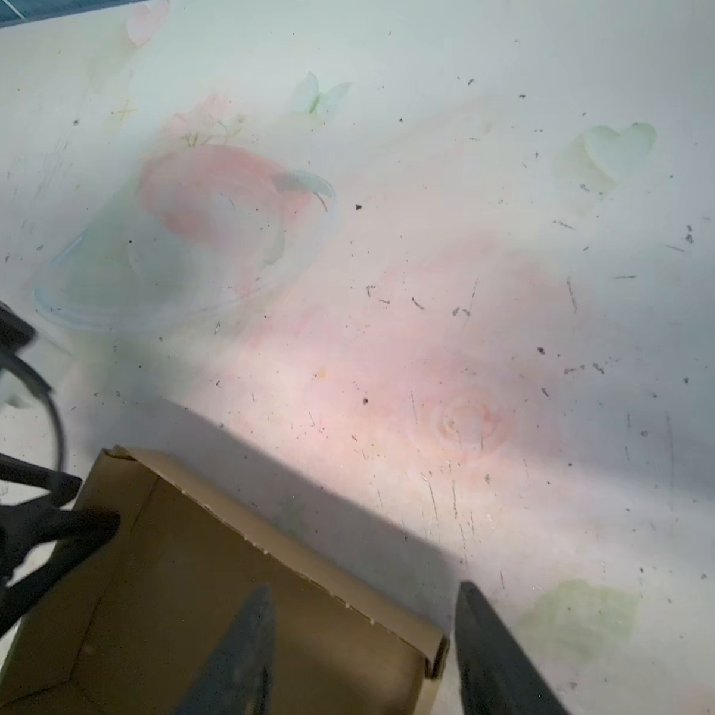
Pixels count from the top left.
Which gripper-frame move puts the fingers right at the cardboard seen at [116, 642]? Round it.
left by 15 cm, down by 16 cm, forward by 9 cm
